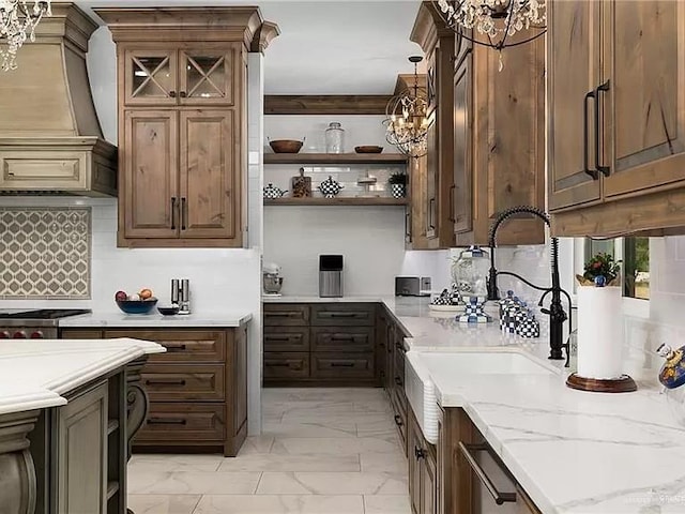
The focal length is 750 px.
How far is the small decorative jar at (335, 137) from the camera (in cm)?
774.2
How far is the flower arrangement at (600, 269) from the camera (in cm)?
211.1
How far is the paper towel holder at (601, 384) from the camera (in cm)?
204.5
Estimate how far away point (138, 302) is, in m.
5.148
